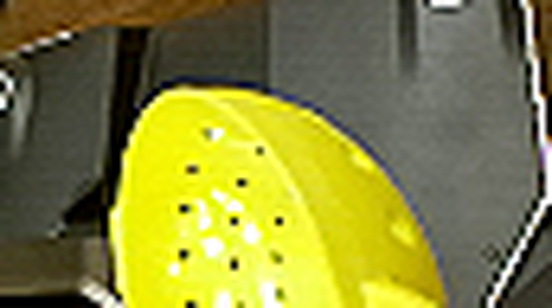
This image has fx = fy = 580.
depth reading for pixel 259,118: 16 cm
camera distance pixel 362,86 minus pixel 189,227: 28 cm
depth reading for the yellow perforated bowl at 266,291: 20 cm
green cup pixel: no green cup visible
